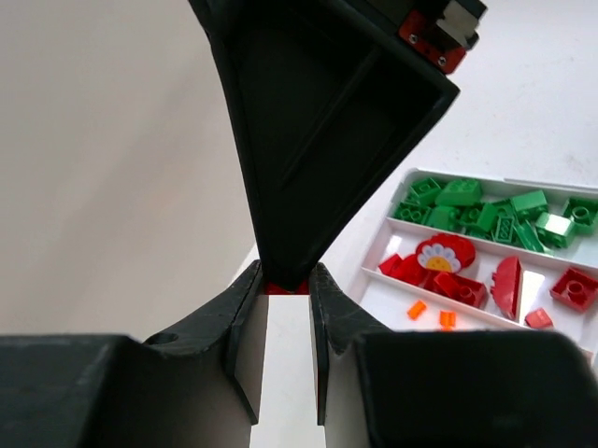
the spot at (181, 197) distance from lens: 58.9 cm
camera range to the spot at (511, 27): 61.5 cm
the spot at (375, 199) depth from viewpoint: 59.7 cm
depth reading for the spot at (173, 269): 61.2 cm
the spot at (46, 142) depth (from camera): 45.1 cm
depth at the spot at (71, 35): 44.0 cm
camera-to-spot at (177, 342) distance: 7.1 cm
